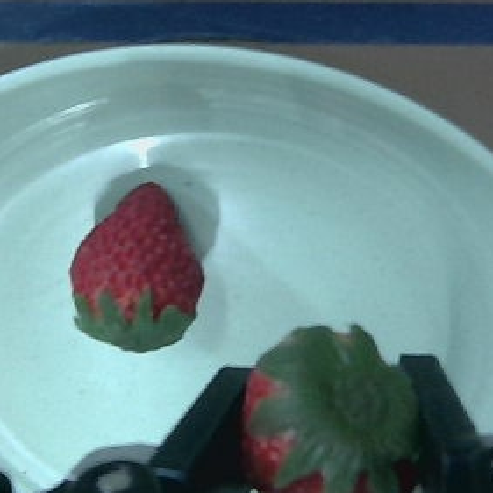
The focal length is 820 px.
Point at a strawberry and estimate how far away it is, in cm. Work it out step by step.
Position in the image: (135, 265)
Edges: (106, 218), (160, 346)
Apparent size = sqrt((160 - 106)**2 + (346 - 218)**2) = 139 px
Physical size ~ 3.1 cm
Depth = focal length * physical size / apparent size = 820 * 3.1 / 139 = 18.3 cm
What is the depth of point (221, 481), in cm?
12.2
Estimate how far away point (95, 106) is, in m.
0.174
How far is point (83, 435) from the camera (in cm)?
23.5
